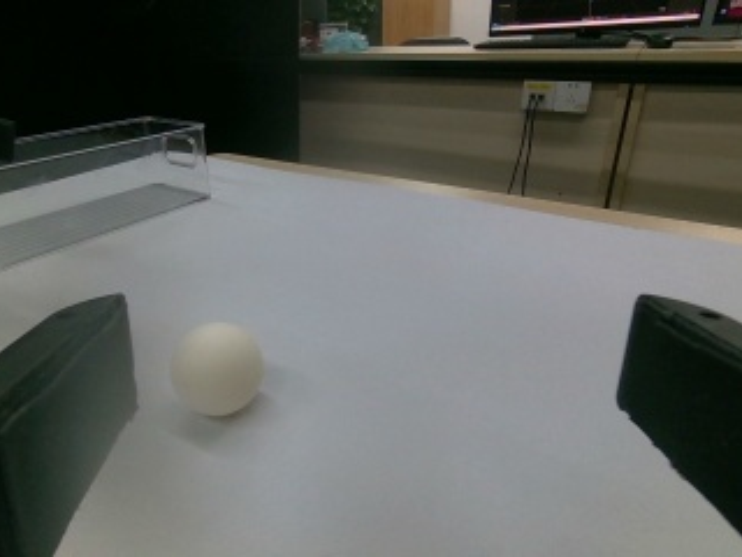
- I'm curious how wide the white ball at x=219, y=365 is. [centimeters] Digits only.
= 3.7
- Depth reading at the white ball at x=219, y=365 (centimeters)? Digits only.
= 20.6
